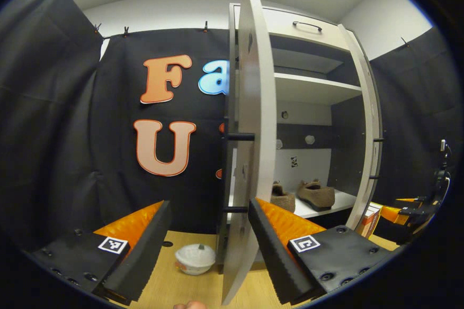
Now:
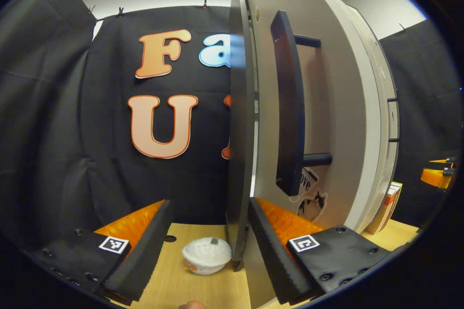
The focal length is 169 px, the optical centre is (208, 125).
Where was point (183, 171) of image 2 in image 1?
[182, 187]
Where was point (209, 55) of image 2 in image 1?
[208, 83]
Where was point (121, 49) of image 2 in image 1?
[127, 72]
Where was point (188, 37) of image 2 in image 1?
[189, 63]
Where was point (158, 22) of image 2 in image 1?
[161, 45]
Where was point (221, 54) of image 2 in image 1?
[218, 81]
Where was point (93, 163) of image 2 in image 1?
[101, 176]
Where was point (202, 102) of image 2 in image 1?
[200, 128]
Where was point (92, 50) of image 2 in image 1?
[100, 71]
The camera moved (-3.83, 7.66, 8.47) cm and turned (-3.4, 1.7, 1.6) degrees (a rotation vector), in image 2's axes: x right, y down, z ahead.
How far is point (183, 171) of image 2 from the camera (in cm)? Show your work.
Same point in image 1: (182, 187)
Lens distortion: too large to triangulate
Depth ≈ 69.6 cm
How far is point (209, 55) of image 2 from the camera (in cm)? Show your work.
Same point in image 1: (208, 83)
Lens distortion: too large to triangulate
Depth ≈ 71.2 cm
